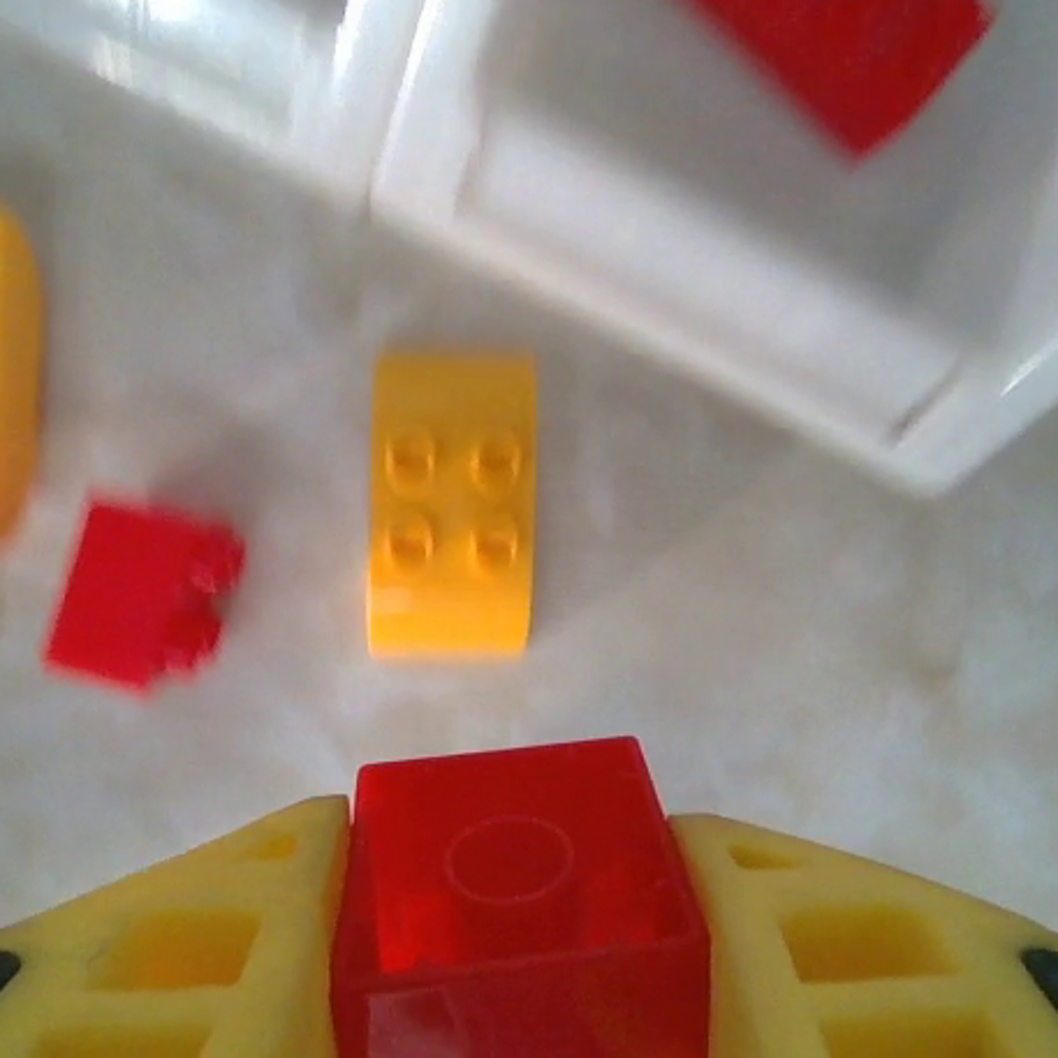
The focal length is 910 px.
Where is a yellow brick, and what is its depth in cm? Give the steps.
Position in the image: (450, 549)
Edges: (452, 355), (452, 656)
Apparent size = 656 - 355 = 301 px
True size ≈ 6.0 cm
Distance = focal length · true size / apparent size = 910 · 6.0 / 301 = 18.1 cm
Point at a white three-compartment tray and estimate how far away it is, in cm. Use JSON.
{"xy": [529, 107], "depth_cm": 14.2}
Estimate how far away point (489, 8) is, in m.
0.131
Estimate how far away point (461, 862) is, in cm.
8.1
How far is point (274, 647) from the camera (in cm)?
19.1
